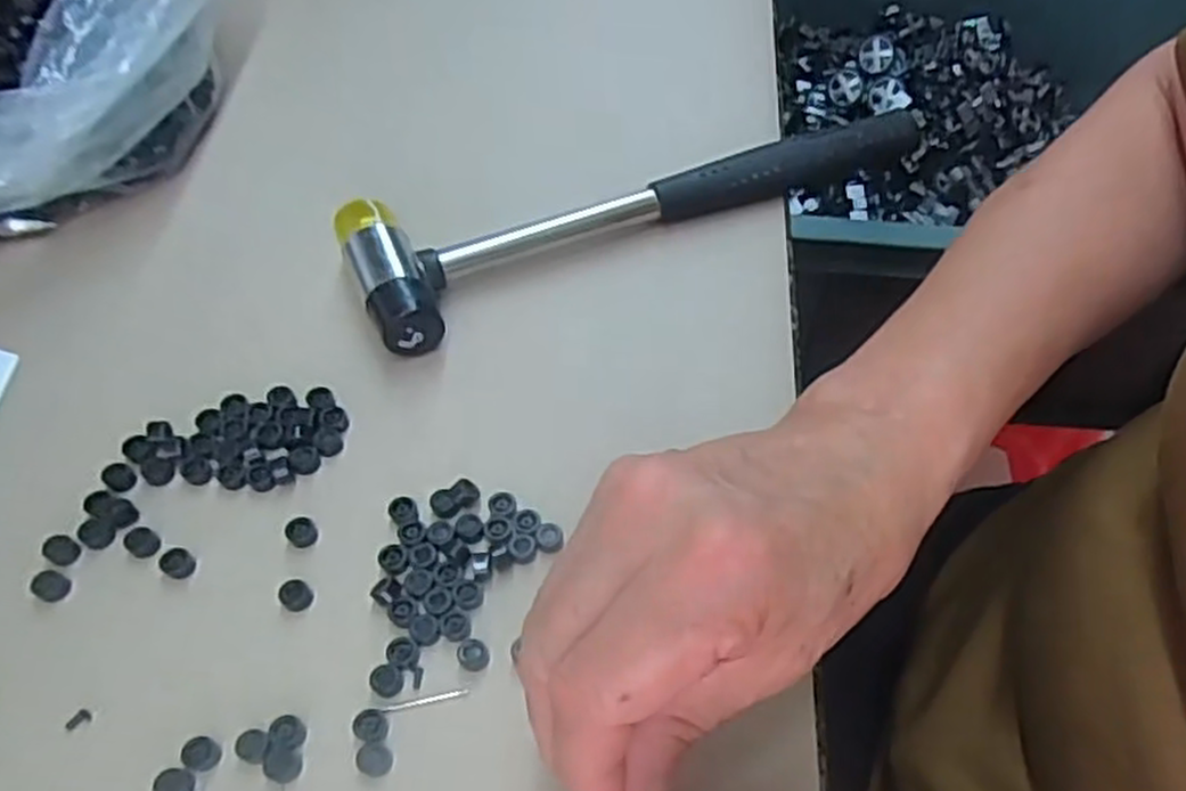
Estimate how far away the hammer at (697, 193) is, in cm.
35.8
